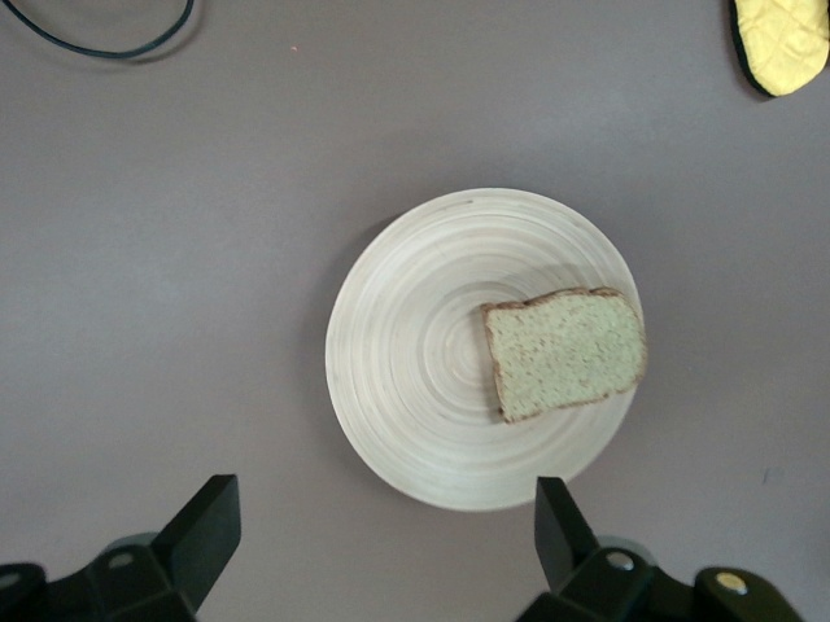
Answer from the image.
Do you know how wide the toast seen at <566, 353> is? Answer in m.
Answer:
0.143 meters.
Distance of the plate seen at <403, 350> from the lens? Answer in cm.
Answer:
46.8 centimeters.
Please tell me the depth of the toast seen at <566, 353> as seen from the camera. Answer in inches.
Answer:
18.7 inches.
